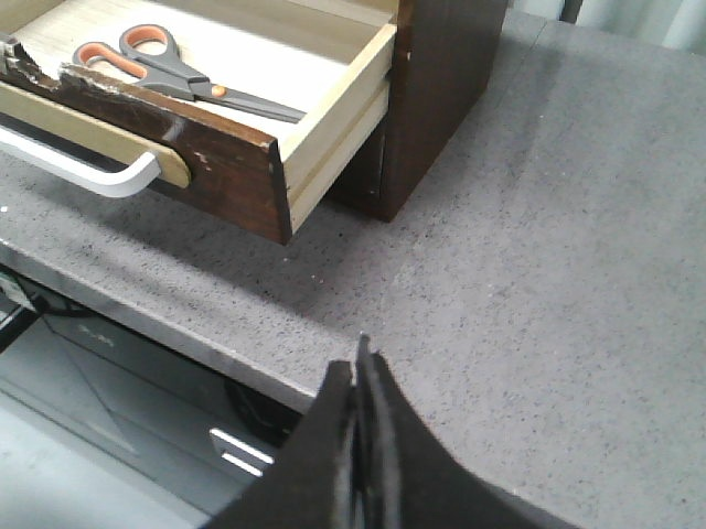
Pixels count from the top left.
Q1. What's the depth of the scissors @ (188, 77) in this frame? Round it.
A1. Depth: 15 inches.

Q2. For this image, is the dark wooden cabinet @ (440, 99) less than 40 inches away from the camera?
A2. yes

Q3. Depth of the drawer @ (237, 176) from the viewer? Round it.
A3. About 12 inches.

Q4. What depth does the camera see the white bar handle @ (77, 165) at? Round it.
A4. Roughly 12 inches from the viewpoint.

Q5. Find the depth of the point at (53, 251). Round it.
A5. It's roughly 18 inches from the lens.

Q6. Need the farther of the point at (445, 247) and the point at (284, 170) from the camera.
A6. The point at (445, 247) lies farther out.

Q7. Give me the depth of the point at (227, 263). Round it.
A7. Roughly 18 inches from the viewpoint.

Q8. Of the point at (354, 248) and the point at (87, 432), which one is farther from the camera?
A8. It's the point at (87, 432).

